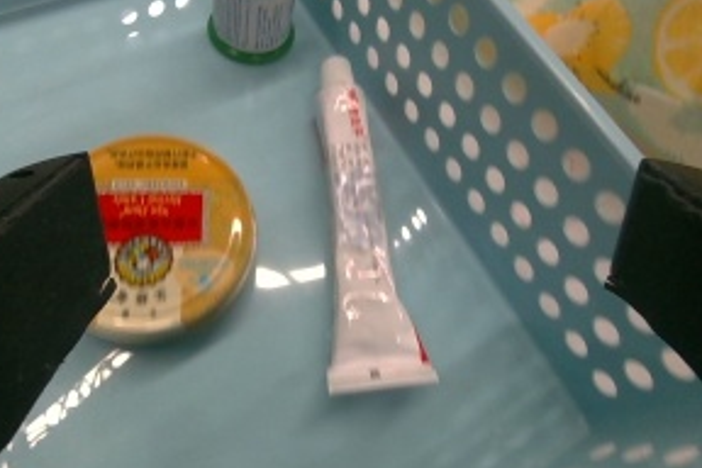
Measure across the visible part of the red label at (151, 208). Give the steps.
True size ≈ 1.4 cm
Endpoints: (151, 193), (151, 235)
Size in the image = 235 - 193 = 42 px
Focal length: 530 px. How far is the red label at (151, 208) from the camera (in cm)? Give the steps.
Depth = focal length * true size / size in the image = 530 * 1.4 / 42 = 17.7 cm
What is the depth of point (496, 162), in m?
0.18
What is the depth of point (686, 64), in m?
0.18
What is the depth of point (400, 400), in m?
0.18
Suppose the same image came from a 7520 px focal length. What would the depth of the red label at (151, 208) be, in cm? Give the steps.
Depth = focal length * true size / size in the image = 7520 * 1.4 / 42 = 250.7 cm
